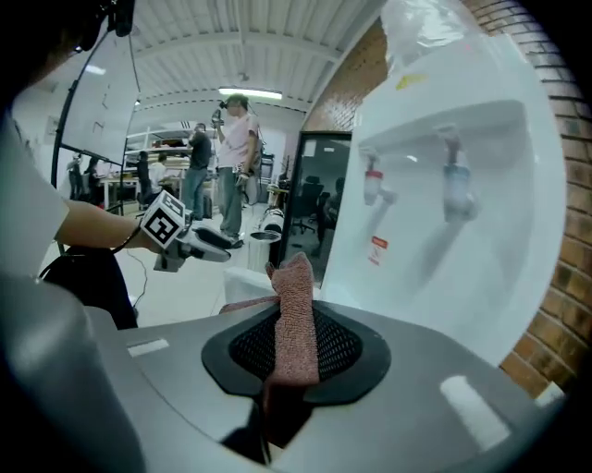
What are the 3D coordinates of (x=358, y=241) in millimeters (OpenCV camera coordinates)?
(114, 18, 250)

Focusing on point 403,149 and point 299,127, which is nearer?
point 403,149

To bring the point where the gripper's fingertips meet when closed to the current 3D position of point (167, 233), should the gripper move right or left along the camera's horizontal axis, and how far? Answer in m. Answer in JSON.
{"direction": "left", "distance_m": 0.226}

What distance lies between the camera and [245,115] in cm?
107.8

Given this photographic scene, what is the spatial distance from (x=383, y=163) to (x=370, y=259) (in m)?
0.163

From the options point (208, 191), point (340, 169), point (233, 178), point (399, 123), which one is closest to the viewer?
point (399, 123)

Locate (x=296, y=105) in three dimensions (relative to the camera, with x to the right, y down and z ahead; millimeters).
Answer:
(-39, -3084, 2710)

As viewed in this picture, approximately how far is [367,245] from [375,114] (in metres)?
0.224

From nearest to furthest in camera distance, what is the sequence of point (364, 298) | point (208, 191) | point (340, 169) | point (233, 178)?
point (364, 298) < point (340, 169) < point (233, 178) < point (208, 191)

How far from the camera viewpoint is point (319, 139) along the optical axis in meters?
0.746

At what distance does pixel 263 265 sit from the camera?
1031mm

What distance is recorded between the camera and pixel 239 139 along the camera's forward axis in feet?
3.637

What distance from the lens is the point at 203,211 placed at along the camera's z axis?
2.453 meters

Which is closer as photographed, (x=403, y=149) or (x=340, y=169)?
(x=403, y=149)

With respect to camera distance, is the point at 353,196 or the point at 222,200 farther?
the point at 222,200

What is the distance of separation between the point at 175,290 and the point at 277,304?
3.273ft

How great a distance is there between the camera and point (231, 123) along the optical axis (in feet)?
3.563

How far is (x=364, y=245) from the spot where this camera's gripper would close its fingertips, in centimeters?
18.4

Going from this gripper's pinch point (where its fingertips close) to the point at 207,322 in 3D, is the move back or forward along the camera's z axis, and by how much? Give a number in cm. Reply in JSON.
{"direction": "back", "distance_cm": 4.5}

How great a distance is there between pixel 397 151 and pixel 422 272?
6.93 inches

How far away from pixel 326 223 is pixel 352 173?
58.3 centimetres

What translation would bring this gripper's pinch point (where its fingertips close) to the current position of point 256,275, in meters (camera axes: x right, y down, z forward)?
(-0.109, 0.070, 0.265)

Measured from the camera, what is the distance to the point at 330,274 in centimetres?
28.7

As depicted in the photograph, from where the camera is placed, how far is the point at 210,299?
0.697 meters

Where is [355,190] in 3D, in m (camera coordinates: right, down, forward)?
(0.107, -0.077, 0.243)

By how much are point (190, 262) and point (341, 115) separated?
1974 mm

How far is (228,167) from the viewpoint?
119.2cm
